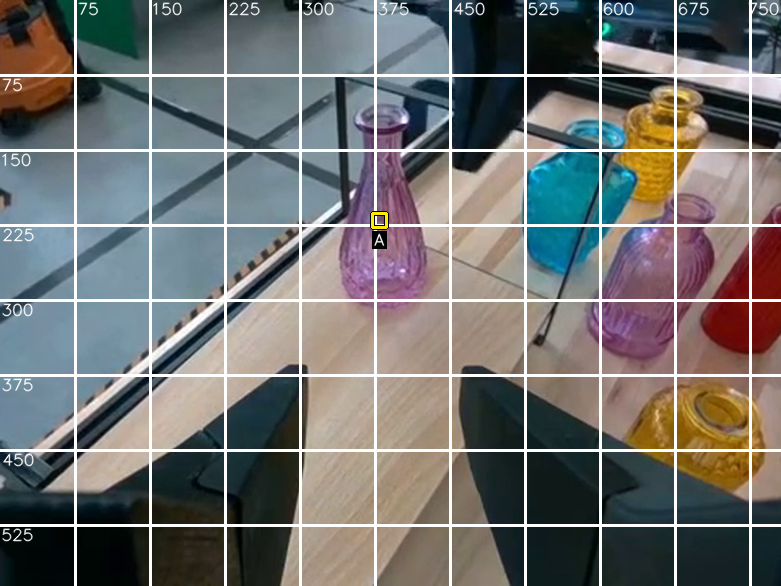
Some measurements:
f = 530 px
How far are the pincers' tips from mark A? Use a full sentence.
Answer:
The distance separating mark A from the fingertips is 298 millimeters.
